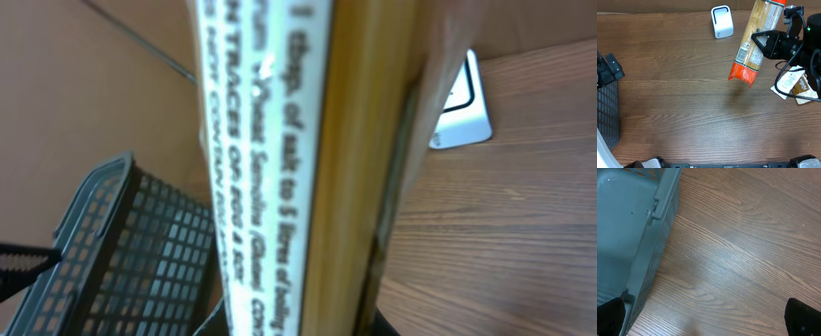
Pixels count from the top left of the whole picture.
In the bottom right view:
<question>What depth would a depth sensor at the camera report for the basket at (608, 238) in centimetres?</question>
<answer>The depth is 40.8 cm.</answer>
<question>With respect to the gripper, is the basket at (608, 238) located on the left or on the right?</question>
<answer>That's left.</answer>
